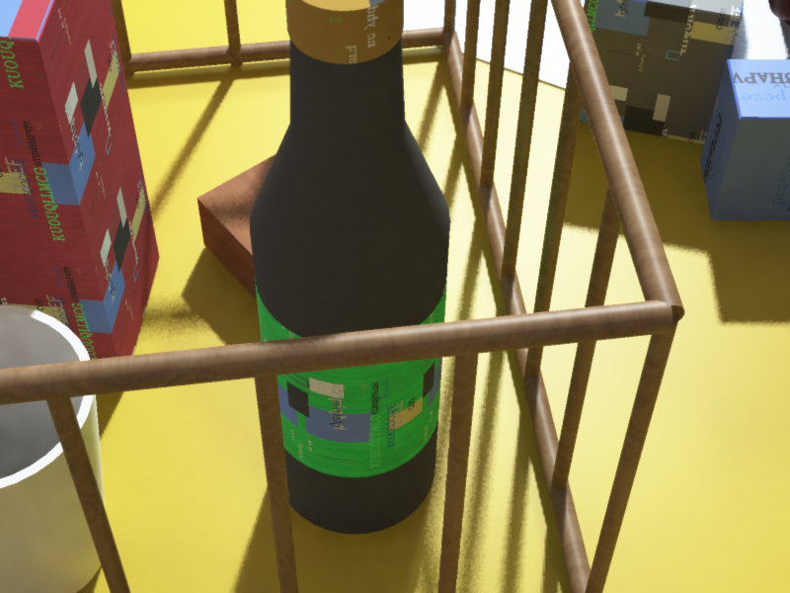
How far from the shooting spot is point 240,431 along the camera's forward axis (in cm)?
53.5

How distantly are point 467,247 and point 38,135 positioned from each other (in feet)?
0.70

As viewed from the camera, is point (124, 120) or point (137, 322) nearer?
point (124, 120)

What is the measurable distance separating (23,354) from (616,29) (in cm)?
28.5

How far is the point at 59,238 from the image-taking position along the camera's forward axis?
1.564ft

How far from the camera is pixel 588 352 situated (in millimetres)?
442

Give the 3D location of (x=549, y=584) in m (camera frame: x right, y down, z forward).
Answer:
(0.055, 0.102, 0.497)

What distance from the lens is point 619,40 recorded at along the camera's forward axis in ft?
1.95

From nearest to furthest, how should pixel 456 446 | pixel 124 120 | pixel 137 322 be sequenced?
pixel 456 446
pixel 124 120
pixel 137 322

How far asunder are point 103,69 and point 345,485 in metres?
0.16

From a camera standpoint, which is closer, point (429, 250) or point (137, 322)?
point (429, 250)

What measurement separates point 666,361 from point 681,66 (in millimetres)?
268

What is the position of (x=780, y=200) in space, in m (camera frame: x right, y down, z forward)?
(0.163, -0.041, 0.591)

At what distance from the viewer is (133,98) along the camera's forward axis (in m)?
0.65

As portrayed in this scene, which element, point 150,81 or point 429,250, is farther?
point 150,81

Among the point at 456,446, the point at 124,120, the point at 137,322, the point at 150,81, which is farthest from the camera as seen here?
the point at 150,81

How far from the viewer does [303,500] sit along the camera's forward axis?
500 mm

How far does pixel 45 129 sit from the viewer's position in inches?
17.13

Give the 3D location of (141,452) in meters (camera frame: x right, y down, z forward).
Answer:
(-0.096, 0.059, 0.529)

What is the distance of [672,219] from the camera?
60.4cm

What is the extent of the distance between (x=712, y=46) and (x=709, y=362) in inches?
5.28

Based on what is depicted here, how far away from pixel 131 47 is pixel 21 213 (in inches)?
8.64

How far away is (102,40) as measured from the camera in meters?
0.47
